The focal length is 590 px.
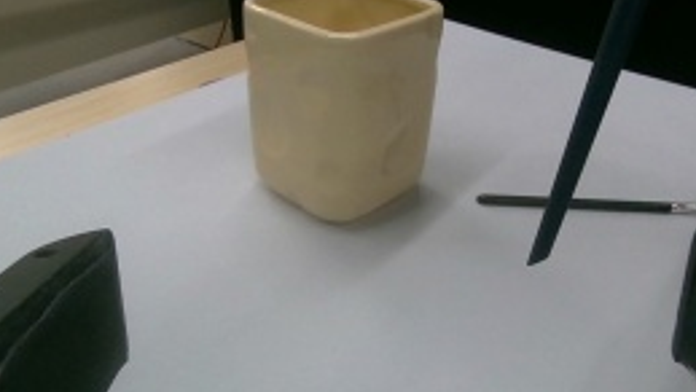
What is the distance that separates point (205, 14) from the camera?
175.6 centimetres

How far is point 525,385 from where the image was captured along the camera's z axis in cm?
24.1

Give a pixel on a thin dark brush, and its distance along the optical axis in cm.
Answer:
[616,205], 34.5 cm

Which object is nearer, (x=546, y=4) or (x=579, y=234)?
(x=579, y=234)

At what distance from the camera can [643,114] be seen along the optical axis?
1.484ft

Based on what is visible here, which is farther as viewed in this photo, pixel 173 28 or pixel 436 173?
pixel 173 28

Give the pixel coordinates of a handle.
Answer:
(589, 92)

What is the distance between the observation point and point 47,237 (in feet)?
1.01

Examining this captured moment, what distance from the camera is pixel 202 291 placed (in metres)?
0.28

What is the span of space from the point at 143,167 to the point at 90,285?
0.31 meters

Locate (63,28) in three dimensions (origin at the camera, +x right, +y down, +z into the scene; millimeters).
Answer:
(-715, -420, 1456)

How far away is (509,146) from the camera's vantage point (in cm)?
40.6

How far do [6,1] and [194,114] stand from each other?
47.06 inches

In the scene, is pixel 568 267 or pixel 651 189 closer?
pixel 568 267

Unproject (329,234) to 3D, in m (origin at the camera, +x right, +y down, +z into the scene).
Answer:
(-0.011, 0.022, 0.319)

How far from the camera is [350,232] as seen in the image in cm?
32.2

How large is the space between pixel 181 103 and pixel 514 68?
0.29m

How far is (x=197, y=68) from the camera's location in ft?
1.82

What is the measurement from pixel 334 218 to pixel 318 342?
0.08m
